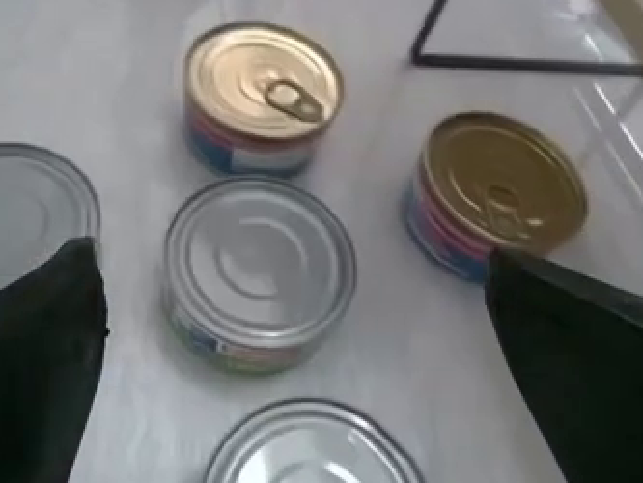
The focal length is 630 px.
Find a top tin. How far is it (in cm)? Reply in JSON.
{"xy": [263, 80], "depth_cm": 33.3}
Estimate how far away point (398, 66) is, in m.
0.430
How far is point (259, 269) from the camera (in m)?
0.276
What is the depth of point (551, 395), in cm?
8.7
